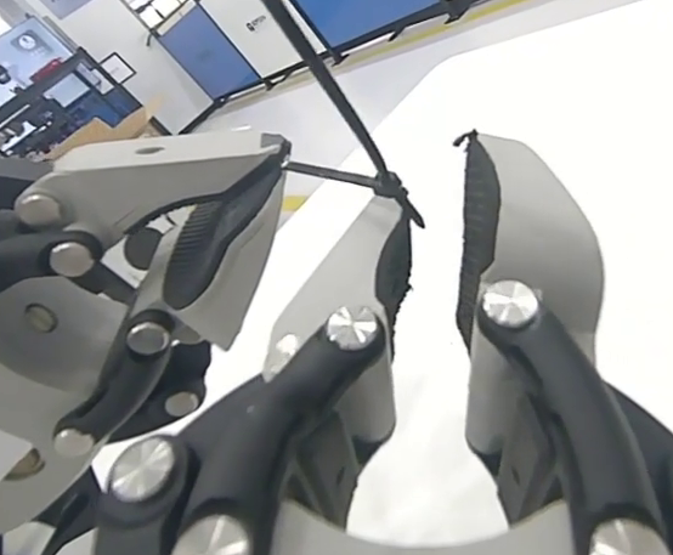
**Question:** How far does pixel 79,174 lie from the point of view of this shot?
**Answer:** 4.8 inches

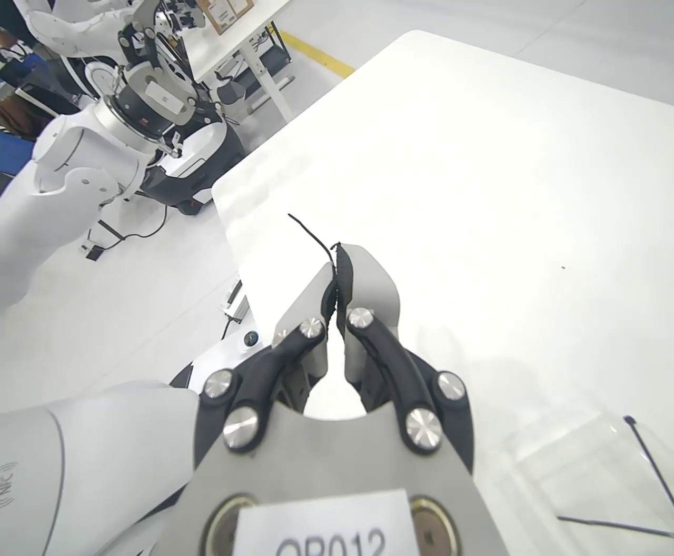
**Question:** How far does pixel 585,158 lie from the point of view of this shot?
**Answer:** 11.2 inches

